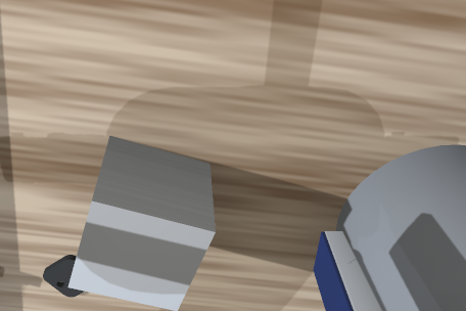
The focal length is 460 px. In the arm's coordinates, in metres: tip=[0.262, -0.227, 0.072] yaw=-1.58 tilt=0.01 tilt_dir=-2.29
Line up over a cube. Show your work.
Cube: at (145, 226)
Spot straight below the gripper: (157, 221)
Gap right in the image: about -0.004 m
Gap up in the image: about -0.002 m
Image right, in the arm's axes = (cos(yaw), sin(yaw)) = (cos(-1.58), sin(-1.58)) = (-0.009, -1.000)
Image up, in the arm's axes = (-sin(yaw), cos(yaw)) = (1.000, -0.009)
Move = gap right * image right + gap up * image up = -0.004 * (-0.009, -1.000) + (-0.002) * (1.000, -0.009) = (-0.002, 0.004) m
New position = tip + move = (0.262, -0.227) + (-0.002, 0.004) = (0.260, -0.223) m
Distance to move = sqrt((-0.002)^2 + 0.004^2) = 0.004 m
Already lined up (within 0.02 m)? 0.004 < 0.02, so yes
